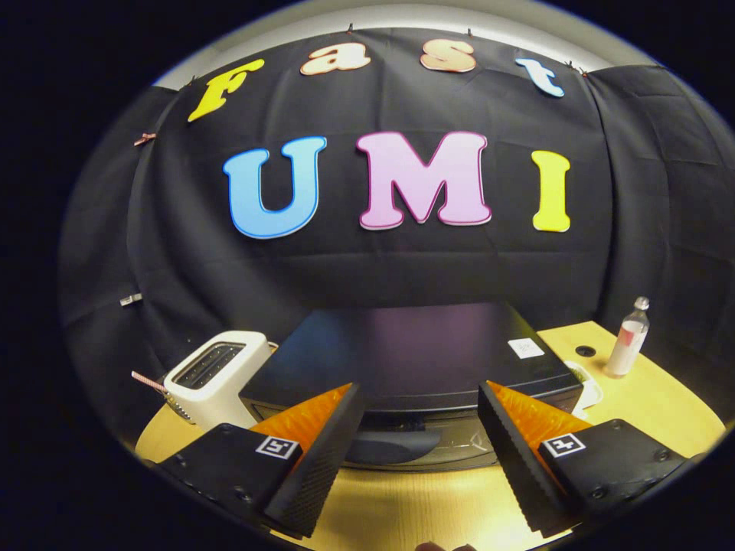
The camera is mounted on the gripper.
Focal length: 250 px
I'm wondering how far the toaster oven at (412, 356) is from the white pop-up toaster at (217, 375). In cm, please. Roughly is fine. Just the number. 25
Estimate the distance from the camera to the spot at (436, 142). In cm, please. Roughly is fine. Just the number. 58
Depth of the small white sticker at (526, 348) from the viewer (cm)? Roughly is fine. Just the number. 20
